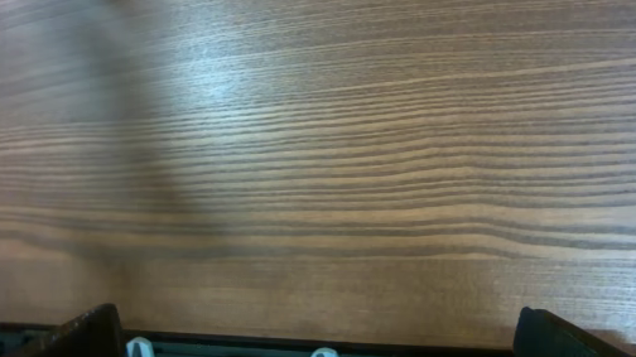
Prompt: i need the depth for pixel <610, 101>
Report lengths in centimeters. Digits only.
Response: 28.7

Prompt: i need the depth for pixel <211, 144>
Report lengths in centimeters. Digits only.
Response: 38.5

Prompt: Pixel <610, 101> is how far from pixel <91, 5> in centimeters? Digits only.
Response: 45.4

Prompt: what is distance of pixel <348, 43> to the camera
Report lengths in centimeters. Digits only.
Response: 33.2

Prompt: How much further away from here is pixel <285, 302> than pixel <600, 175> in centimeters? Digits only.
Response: 9.8

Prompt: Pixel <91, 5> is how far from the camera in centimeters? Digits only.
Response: 39.4

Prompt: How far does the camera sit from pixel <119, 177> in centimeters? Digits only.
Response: 42.2

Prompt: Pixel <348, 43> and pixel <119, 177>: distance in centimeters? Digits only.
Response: 26.9

